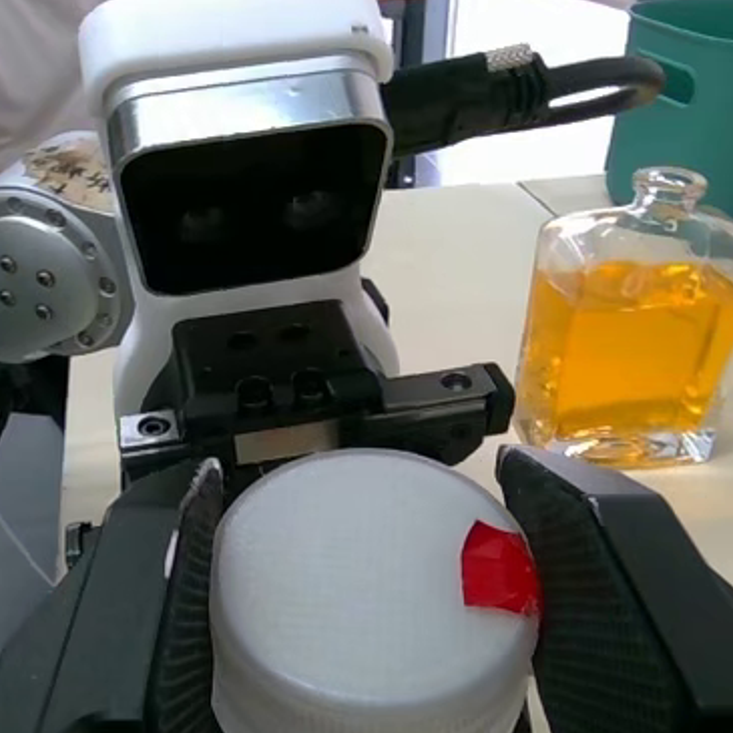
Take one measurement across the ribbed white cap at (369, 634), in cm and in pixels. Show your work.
Real size ≈ 3.3 cm
Endpoints: (213, 634), (535, 634)
Size in pixels = 535 - 213 = 322 px
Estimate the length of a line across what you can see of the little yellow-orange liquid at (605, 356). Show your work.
Real size ≈ 9.1 cm
Endpoints: (525, 345), (724, 373)
Size in pixels = √((724 - 525)² + (373 - 345)²) = 201 px
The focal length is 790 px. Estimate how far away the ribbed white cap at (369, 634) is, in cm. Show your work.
Depth = focal length × real size / size in pixels = 790 × 3.3 / 322 = 8.1 cm
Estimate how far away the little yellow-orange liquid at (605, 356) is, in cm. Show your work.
Depth = focal length × real size / size in pixels = 790 × 9.1 / 201 = 35.8 cm
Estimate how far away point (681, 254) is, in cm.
34.3
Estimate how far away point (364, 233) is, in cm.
14.1
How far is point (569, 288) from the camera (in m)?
0.350
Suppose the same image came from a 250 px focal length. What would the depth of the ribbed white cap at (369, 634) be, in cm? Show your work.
Depth = focal length × real size / size in pixels = 250 × 3.3 / 322 = 2.6 cm
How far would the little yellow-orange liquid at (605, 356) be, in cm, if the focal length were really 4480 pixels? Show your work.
Depth = focal length × real size / size in pixels = 4480 × 9.1 / 201 = 202.8 cm
